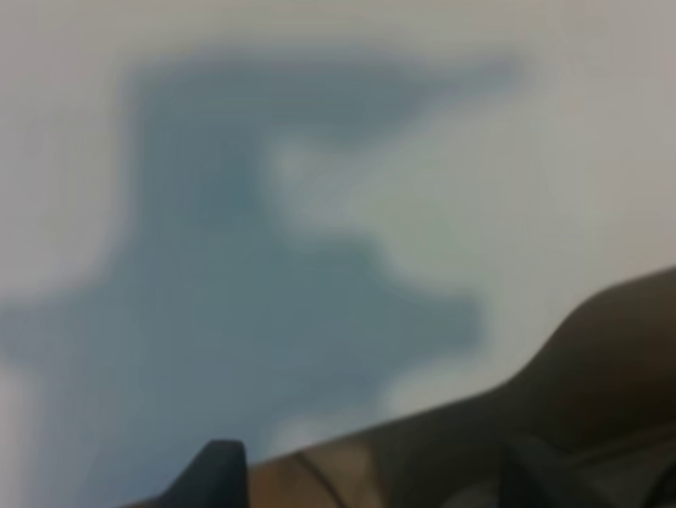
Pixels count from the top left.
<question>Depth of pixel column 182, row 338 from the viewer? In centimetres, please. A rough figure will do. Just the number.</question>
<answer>32</answer>
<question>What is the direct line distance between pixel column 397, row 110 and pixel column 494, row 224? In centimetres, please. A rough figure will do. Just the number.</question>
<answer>7</answer>
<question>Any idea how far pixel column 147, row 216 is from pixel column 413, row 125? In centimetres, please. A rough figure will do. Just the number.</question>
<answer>12</answer>
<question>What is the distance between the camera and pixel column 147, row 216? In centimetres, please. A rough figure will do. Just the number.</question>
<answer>33</answer>
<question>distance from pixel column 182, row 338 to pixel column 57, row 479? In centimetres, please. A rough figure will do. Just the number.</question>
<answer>8</answer>
